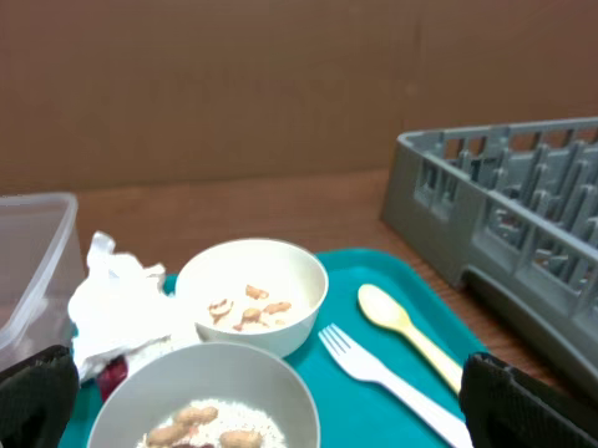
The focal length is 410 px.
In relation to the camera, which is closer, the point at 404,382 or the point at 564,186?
the point at 404,382

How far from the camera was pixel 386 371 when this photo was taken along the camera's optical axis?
29.5cm

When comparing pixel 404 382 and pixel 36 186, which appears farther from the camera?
pixel 36 186

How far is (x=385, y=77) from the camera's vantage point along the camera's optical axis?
23.88 inches

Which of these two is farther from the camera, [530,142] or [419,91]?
[419,91]

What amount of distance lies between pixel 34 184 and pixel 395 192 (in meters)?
0.505

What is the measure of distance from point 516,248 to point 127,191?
49.4 cm

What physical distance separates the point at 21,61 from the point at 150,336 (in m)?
0.445

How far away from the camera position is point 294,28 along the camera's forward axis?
544 millimetres

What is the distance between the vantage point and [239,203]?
55.4 cm

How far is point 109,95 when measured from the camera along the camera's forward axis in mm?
530

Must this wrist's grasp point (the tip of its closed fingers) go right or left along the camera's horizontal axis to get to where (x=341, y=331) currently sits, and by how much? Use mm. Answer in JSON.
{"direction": "right", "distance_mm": 42}

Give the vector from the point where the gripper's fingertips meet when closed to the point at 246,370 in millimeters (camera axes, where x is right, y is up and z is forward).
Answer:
(-27, -62, 169)

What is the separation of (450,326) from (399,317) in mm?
41

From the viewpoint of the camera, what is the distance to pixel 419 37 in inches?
23.23

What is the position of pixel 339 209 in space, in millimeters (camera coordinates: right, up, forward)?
(53, 19, 543)

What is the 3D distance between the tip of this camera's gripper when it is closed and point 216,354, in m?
0.185

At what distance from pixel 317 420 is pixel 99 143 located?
0.500m

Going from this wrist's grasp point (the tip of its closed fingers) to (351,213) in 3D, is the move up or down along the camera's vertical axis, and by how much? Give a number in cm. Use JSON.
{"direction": "up", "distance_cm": 4.8}

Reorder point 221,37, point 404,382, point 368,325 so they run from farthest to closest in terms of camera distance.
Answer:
point 221,37, point 368,325, point 404,382

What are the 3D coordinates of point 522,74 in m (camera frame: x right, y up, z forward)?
(0.348, 0.235, 0.654)

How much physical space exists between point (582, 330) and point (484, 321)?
87mm

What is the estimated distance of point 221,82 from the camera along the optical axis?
0.556 m

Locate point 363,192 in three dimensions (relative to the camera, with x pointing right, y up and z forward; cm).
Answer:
(9.1, 4.6, 59.3)

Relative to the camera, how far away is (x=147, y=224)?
1.622 feet

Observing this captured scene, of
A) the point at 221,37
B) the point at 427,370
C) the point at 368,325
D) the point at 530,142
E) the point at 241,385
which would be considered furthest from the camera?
the point at 530,142

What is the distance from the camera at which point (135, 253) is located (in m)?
0.437
